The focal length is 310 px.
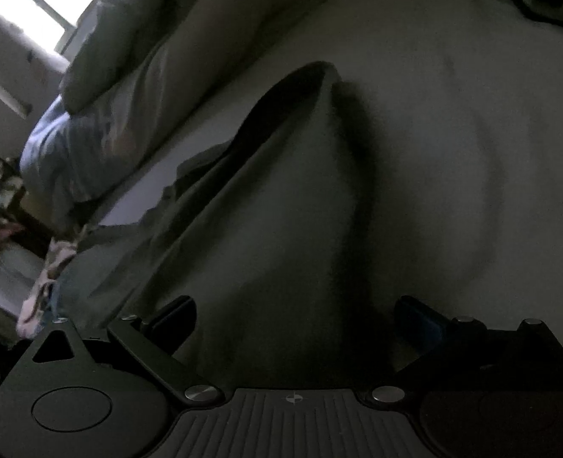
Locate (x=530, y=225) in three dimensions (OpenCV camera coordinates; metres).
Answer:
(0.113, -0.001, 0.112)

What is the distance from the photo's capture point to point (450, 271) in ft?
0.432

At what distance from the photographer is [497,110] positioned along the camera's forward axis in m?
0.153

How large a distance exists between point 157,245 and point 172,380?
254 millimetres

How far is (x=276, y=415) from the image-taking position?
2.04 inches

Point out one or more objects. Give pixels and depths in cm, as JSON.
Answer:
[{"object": "white bed sheet", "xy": [511, 152], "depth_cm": 13.5}, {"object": "rumpled pale duvet", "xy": [138, 80], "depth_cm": 53.0}]

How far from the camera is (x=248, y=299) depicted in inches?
6.62

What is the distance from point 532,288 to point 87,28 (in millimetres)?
1425

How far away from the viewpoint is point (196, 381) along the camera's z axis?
0.206 feet

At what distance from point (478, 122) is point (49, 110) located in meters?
1.095

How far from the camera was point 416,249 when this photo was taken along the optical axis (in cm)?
15.0

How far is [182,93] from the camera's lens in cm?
53.3

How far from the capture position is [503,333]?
0.243ft

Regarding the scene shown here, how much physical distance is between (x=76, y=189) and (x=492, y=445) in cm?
86.8

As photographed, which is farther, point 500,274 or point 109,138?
point 109,138

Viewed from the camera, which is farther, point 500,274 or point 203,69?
point 203,69

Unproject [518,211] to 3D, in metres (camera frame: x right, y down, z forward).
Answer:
(0.111, -0.008, 0.120)

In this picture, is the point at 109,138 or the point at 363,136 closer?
the point at 363,136
